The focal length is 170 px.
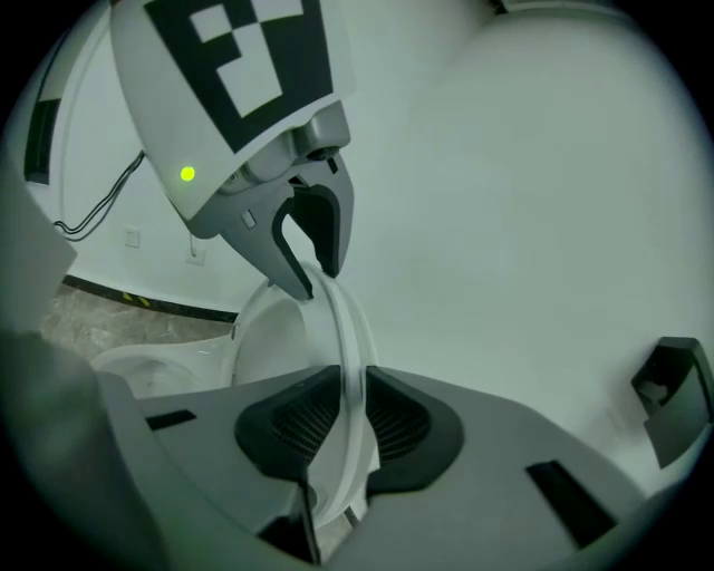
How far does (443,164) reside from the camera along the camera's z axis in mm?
415

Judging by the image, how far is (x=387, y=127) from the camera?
588mm

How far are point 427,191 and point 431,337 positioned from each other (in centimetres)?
41.4

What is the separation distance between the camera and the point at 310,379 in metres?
0.083

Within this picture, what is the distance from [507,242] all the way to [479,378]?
28.5cm

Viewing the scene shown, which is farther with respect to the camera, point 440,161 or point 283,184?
point 440,161

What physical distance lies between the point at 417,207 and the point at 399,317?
1.079 ft

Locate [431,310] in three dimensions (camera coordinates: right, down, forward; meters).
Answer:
(0.179, 0.066, 0.386)

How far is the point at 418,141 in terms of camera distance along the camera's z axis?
0.501 meters

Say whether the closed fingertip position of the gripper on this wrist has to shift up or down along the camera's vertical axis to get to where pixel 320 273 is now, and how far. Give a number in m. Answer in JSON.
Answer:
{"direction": "up", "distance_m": 0.063}

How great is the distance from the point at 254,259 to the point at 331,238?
74 millimetres

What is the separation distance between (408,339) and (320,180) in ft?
1.327

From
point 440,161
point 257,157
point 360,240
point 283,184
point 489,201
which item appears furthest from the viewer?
point 360,240

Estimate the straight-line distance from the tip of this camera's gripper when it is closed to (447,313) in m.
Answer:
0.327

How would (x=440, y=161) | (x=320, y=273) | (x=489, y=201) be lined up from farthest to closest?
(x=440, y=161) > (x=489, y=201) > (x=320, y=273)

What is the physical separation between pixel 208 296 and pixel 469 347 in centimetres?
115.0

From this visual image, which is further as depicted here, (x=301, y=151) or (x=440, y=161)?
(x=440, y=161)

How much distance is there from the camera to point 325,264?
0.176m

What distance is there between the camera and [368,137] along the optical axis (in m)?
0.596

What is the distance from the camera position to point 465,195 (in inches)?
14.05

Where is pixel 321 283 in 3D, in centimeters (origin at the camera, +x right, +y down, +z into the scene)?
(-3.3, 0.0, 15.6)

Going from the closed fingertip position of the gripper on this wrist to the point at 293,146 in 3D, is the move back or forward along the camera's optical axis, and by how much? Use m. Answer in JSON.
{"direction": "back", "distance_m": 0.029}

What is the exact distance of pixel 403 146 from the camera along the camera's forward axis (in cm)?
55.8

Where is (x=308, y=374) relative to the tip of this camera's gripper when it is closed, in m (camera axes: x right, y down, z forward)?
(-0.022, 0.001, -0.016)

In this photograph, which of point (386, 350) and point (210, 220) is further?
point (386, 350)

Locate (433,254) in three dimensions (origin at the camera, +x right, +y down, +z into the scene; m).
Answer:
(0.196, -0.074, 0.408)

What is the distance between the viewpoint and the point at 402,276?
1.548 feet
